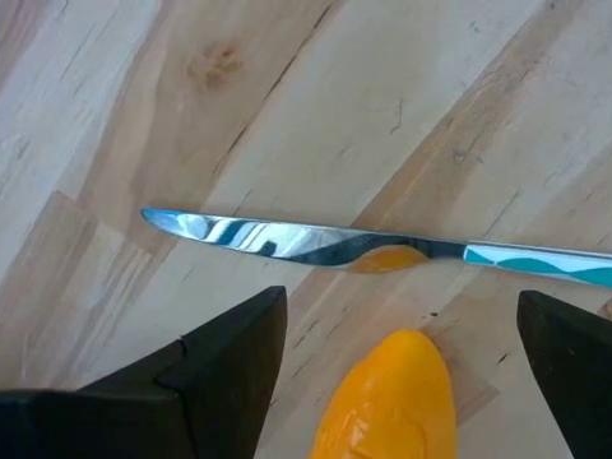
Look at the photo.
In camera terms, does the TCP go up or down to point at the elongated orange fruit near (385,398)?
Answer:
down
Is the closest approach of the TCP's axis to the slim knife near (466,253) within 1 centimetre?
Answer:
no
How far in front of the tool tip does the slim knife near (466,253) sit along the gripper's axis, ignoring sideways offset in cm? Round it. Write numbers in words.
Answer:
four centimetres
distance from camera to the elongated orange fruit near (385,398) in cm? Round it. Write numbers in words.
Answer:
thirteen centimetres
